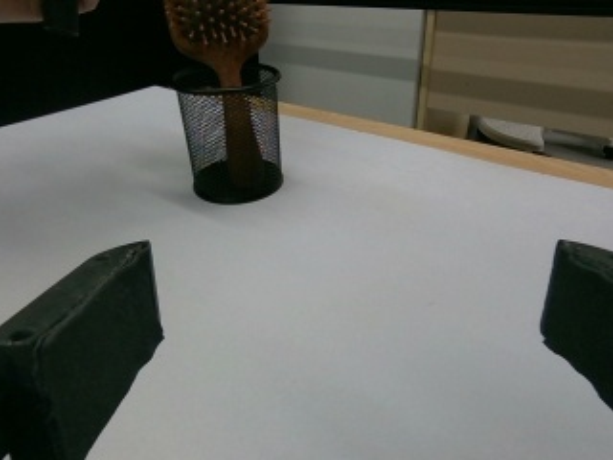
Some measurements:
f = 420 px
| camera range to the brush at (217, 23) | 33.6 centimeters |
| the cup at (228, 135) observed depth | 32.9 centimeters |
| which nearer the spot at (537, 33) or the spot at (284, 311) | the spot at (284, 311) |
